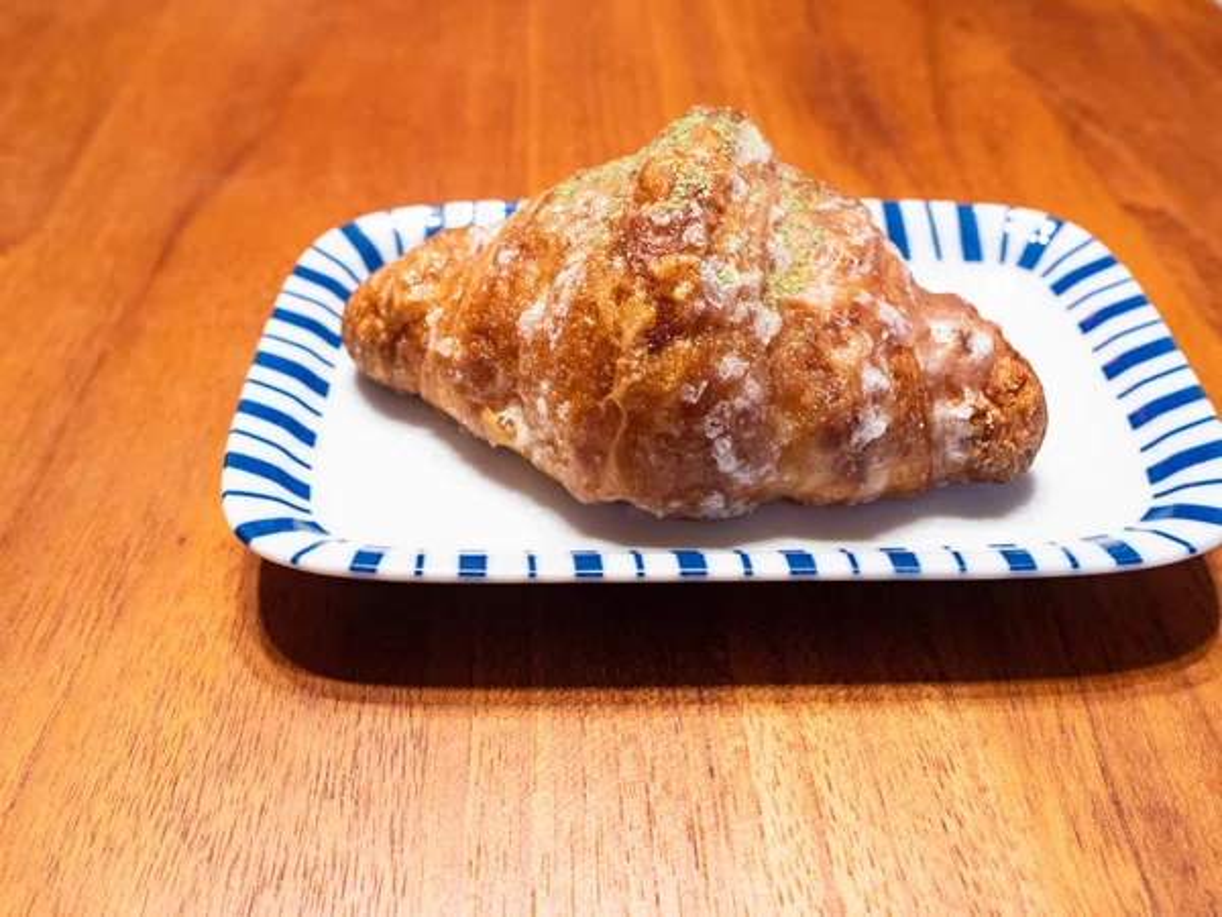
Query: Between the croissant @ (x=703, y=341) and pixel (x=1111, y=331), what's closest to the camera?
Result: croissant @ (x=703, y=341)
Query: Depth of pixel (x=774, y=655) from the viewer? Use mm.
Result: 304
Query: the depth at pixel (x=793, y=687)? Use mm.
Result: 299
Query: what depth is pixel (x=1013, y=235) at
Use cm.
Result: 38.7
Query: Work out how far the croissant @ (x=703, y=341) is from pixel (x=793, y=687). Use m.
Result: 0.070
